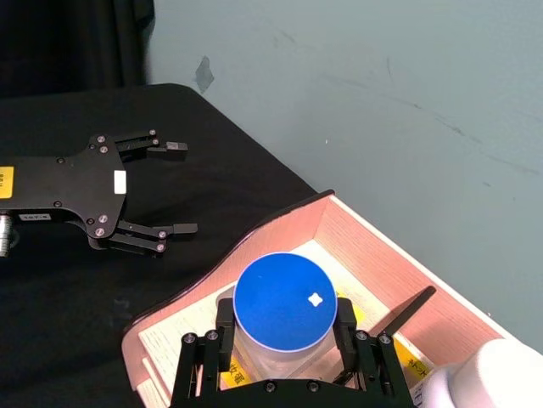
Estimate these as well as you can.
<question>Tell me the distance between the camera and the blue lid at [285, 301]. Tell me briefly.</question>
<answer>Approximately 15.1 centimeters.</answer>
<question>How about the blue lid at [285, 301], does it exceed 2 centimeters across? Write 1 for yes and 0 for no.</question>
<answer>1</answer>
